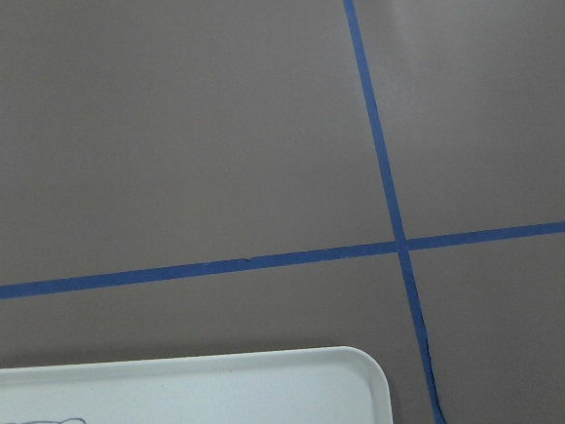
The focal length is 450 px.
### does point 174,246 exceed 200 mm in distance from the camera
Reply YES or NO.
YES

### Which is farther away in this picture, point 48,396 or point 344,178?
point 344,178

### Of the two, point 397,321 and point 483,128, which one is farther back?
point 483,128

